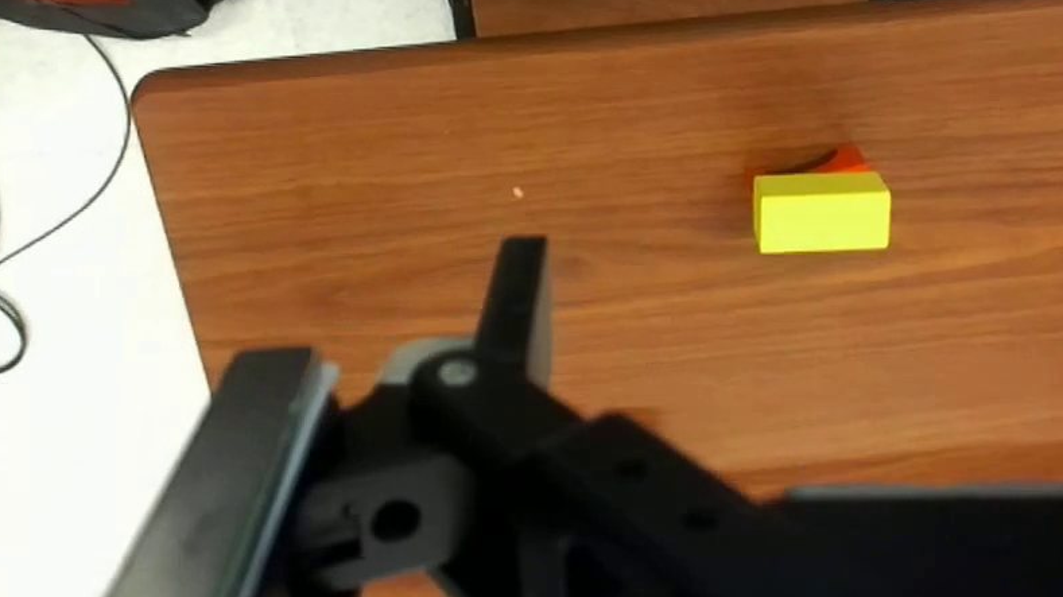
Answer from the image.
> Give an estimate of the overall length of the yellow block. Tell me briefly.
6.4 cm, roughly.
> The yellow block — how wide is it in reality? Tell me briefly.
It's about 3.7 cm across.
